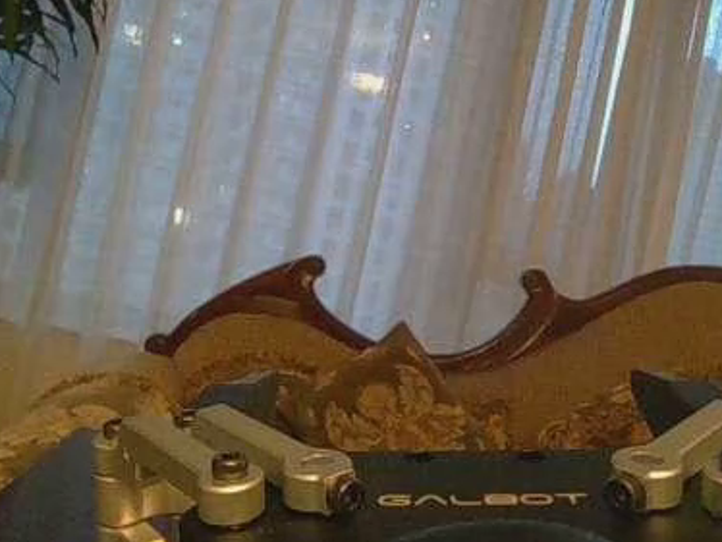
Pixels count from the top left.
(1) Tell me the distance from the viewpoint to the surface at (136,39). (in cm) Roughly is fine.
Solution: 241
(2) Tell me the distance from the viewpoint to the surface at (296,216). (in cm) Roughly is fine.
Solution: 248
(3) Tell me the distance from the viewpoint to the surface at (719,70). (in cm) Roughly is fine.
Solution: 251
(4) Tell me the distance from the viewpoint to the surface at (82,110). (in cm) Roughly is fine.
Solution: 243
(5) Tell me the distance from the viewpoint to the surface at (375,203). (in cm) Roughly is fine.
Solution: 249
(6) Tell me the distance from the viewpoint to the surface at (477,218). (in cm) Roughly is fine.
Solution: 251
